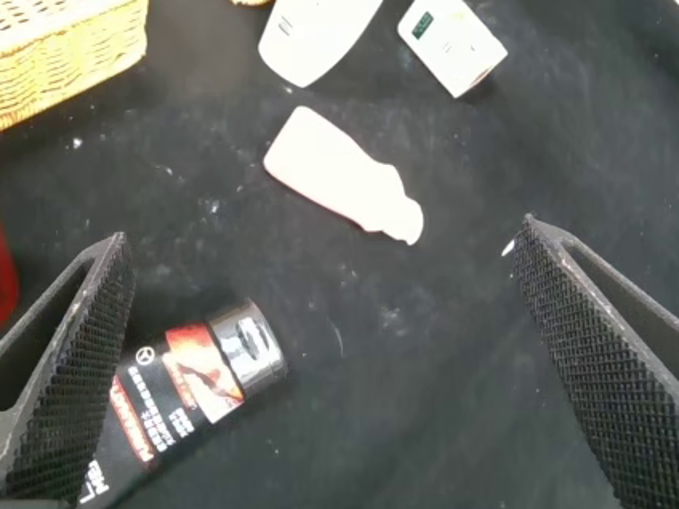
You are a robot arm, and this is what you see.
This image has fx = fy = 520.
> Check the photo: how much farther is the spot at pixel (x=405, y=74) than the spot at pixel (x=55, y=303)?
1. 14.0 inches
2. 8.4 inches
1.
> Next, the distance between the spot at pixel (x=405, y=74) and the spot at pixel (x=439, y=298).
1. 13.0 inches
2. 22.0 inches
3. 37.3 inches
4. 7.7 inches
4.
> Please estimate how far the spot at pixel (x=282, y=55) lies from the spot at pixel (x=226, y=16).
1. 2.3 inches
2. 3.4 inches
1.
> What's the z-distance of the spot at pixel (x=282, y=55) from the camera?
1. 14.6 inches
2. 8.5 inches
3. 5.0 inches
1.
